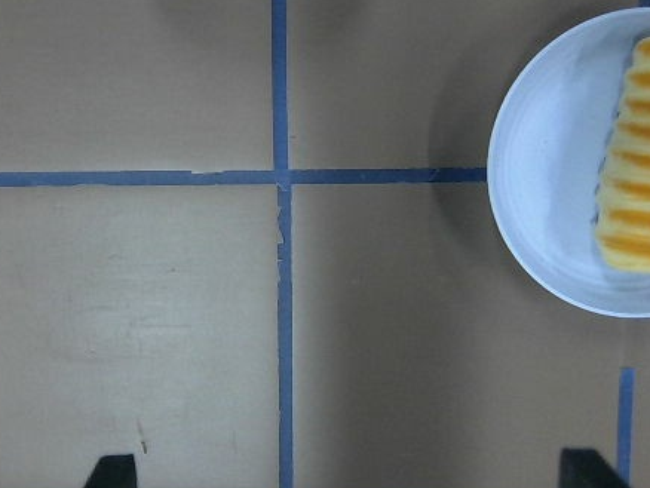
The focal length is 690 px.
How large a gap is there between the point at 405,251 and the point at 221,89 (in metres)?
0.17

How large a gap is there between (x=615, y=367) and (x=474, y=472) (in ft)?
0.41

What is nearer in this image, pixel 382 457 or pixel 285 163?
pixel 285 163

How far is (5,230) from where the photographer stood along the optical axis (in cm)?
47.4

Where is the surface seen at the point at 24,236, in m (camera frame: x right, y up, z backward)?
(-0.211, 0.005, -0.475)

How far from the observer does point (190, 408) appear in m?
0.49

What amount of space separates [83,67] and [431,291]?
28.5cm

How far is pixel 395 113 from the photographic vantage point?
0.47 metres

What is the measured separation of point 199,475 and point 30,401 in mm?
134

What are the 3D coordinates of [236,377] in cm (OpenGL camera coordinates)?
(-6.3, -9.5, -49.3)

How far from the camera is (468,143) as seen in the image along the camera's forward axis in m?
0.47

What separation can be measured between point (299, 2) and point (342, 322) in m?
0.22

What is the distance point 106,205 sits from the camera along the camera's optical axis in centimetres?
47.3

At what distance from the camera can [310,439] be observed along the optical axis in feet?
1.64

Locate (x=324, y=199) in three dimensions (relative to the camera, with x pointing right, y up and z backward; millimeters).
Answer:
(-1, 31, -476)

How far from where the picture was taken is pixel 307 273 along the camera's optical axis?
0.48m

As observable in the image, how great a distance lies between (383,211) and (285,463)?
0.641 ft

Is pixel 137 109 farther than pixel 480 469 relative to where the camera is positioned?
No

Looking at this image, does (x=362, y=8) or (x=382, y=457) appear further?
(x=382, y=457)

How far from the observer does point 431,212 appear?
47.9 centimetres

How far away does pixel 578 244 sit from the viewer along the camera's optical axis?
0.48 metres
